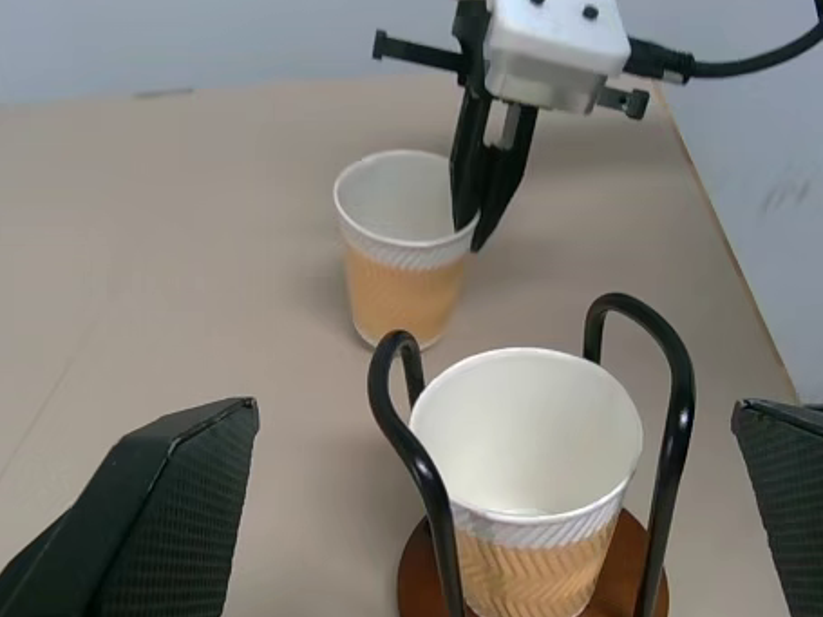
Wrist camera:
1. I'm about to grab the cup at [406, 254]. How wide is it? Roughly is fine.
Around 61 mm, I'd say.
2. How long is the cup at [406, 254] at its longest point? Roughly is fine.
Best guess, 100 mm.
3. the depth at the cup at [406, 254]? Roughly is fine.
It's roughly 330 mm from the lens.
